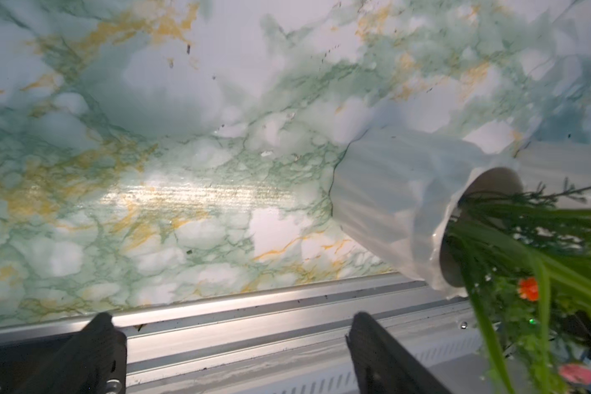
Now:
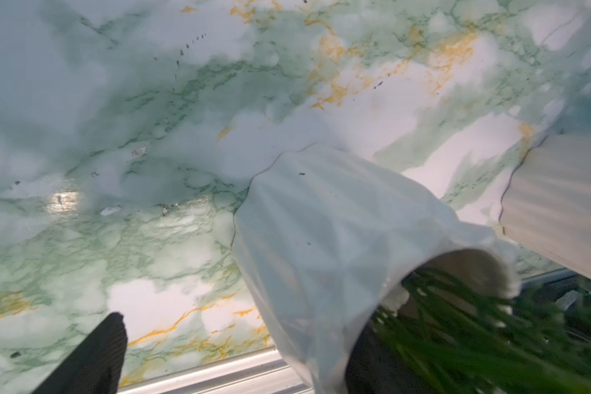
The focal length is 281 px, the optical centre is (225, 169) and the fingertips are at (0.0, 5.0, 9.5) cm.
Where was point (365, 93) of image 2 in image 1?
[421, 95]
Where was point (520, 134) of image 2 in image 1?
[512, 138]
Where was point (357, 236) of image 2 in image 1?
[444, 161]
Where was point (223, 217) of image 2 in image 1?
[328, 169]
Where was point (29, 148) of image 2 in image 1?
[234, 104]
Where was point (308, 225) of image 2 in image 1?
[409, 160]
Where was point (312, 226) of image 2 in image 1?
[412, 160]
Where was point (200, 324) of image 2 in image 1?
[299, 251]
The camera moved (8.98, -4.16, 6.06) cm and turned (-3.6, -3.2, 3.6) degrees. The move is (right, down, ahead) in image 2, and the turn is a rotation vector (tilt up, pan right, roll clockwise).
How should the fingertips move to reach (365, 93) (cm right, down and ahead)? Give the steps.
In image 1: (421, 95)
Lens distortion: small
With the camera's turn undone = (421, 95) rotated by (3.6, 3.2, -3.6) degrees = (444, 59)
Shift in x = 444 − 365 = 79 px
Pixels from centre = 444 − 225 = 219 px
Depth = (focal length × move right − pixels from centre × move ahead) / shift = (281 × 8.98 − 219 × 6.06) / 79 = (2523.38 − 1327.14) / 79 = 1196.24 / 79 = 15.1 cm
Right of the camera ≈ 7.5 cm
Down from the camera ≈ -3.8 cm
Offset = (right, down, depth) − fingertips = (7.5, -3.8, 15.1) − (0.0, 5.0, 9.5) = (7.5, -8.8, 5.6) cm
Between the fingers? no
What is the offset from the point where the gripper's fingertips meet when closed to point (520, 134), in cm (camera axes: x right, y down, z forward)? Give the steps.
In image 1: (512, 138)
Lens distortion: small
With the camera's turn undone = (512, 138) rotated by (3.6, 3.2, -3.6) degrees = (546, 98)
Shift in y = 98 − 134 = -36 px
Pixels from centre = 98 − 169 = -71 px
Depth = (focal length × move down − pixels from centre × move ahead) / shift = (281 × (-4.16) − (-71) × 6.06) / (-36) = (-1168.96 − (-430.26)) / (-36) = -738.7 / (-36) = 20.5 cm
Right of the camera ≈ 21.5 cm
Down from the camera ≈ -2.4 cm
Offset = (right, down, depth) − fingertips = (21.5, -2.4, 20.5) − (0.0, 5.0, 9.5) = (21.5, -7.4, 11.0) cm
Between the fingers? no
